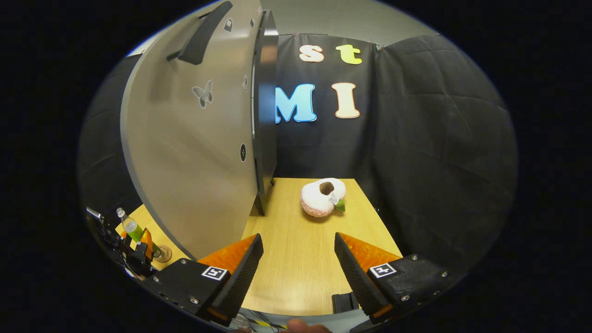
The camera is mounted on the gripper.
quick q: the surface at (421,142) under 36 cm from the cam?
No
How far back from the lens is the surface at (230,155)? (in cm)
24 cm.
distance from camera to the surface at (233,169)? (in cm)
Maybe 27 cm.
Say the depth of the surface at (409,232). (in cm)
The surface at (409,232) sits about 61 cm away.
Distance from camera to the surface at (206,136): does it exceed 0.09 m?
Yes
